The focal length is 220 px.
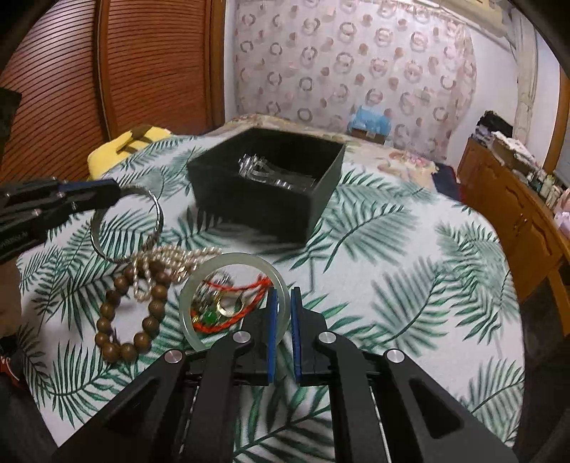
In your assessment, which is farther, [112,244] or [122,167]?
[122,167]

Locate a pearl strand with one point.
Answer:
[171, 258]

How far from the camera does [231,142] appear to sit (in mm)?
237

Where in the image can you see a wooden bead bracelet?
(128, 313)

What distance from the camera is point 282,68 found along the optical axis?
158.6 cm

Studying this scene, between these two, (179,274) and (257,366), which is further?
(179,274)

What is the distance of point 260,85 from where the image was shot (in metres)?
1.761

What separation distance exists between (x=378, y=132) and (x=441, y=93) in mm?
761

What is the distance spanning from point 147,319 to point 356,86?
83.33 inches

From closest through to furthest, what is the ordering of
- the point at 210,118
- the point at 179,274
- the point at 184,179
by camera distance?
the point at 179,274 → the point at 184,179 → the point at 210,118

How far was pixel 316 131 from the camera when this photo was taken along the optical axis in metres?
1.256

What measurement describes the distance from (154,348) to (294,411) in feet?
0.338

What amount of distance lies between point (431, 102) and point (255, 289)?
2.123m

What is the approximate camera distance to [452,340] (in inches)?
4.97

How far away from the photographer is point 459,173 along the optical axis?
1.541 meters

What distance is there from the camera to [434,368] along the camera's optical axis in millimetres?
113

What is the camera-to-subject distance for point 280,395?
0.359 feet

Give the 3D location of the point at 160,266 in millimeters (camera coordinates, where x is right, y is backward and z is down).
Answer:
(-101, -158, 21)

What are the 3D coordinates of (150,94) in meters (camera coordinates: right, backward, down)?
(-0.622, -0.710, -0.680)
